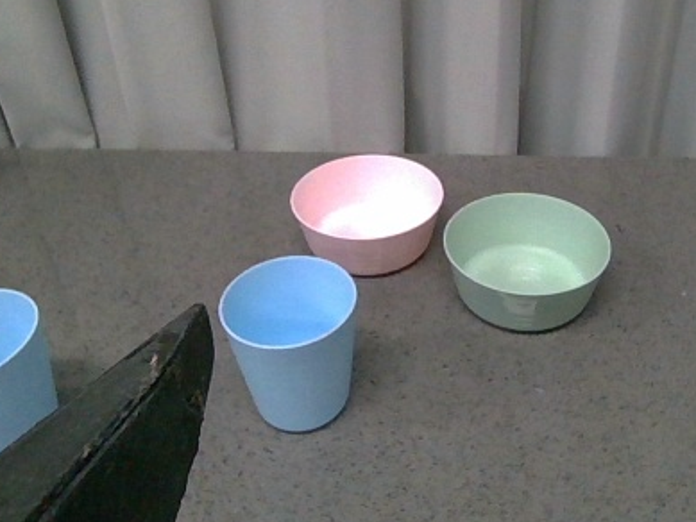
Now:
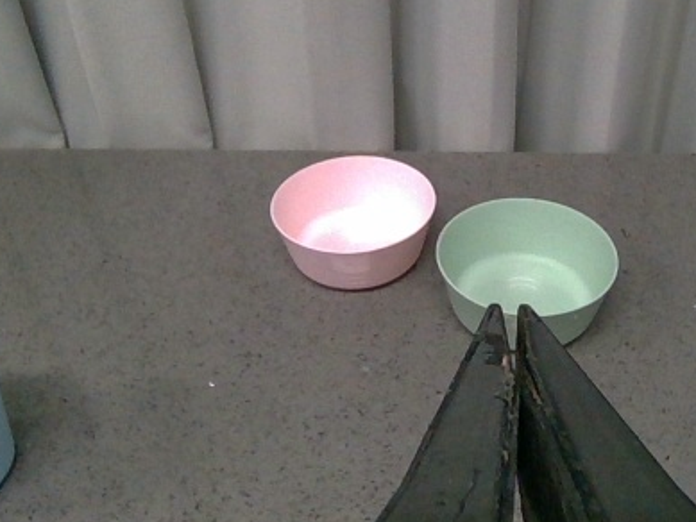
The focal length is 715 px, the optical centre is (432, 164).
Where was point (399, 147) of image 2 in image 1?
[410, 150]
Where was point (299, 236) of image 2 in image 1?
[317, 225]
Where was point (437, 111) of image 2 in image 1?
[445, 116]
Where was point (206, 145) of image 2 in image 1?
[228, 146]
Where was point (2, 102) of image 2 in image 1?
[40, 104]
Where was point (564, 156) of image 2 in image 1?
[564, 158]
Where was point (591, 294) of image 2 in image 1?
[584, 278]
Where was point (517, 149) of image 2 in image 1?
[520, 152]
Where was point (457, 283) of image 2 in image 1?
[463, 267]
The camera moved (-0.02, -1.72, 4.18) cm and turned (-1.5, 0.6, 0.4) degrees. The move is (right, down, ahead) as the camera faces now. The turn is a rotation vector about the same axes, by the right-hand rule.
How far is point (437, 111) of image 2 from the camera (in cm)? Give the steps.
Same point in image 1: (445, 116)
Lens distortion: small
Without the rotation = (445, 116) rotated by (1.5, -0.6, -0.4) degrees = (437, 97)
Shift in y = 97 − 111 = -14 px
Pixels from centre = 97 − 164 = -67 px
Depth = (focal length × move down − pixels from centre × move ahead) ÷ shift = (715 × (-1.72) − (-67) × 4.18) ÷ (-14) = (-1229.8 − (-280.06)) ÷ (-14) = -949.74 ÷ (-14) = 67.8 cm
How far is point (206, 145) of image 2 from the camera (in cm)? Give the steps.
Same point in image 1: (228, 146)
Lens distortion: small
Without the rotation = (228, 146) rotated by (1.5, -0.6, -0.4) degrees = (219, 129)
Shift in y = 129 − 145 = -16 px
Pixels from centre = 129 − 164 = -35 px
Depth = (focal length × move down − pixels from centre × move ahead) ÷ shift = (715 × (-1.72) − (-35) × 4.18) ÷ (-16) = (-1229.8 − (-146.3)) ÷ (-16) = -1083.5 ÷ (-16) = 67.7 cm
